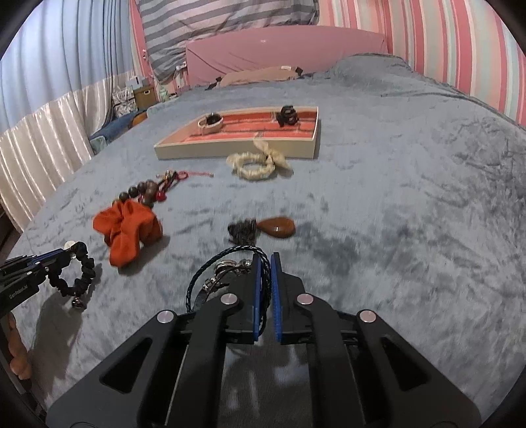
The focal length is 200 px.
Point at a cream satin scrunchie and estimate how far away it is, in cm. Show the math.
Position in the image: (271, 158)
Edge pixels: (239, 176), (278, 151)
Size in pixels = sqrt((278 - 239)^2 + (176 - 151)^2) = 46 px
Real size: about 6.5 cm
Distance = focal length * real size / size in pixels = 200 * 6.5 / 46 = 28.3 cm
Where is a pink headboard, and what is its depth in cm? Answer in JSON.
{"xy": [313, 48], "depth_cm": 138.4}
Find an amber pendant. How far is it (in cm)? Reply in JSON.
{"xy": [276, 226], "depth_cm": 20.1}
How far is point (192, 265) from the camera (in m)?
0.181
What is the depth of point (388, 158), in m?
0.291
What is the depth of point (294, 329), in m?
0.062
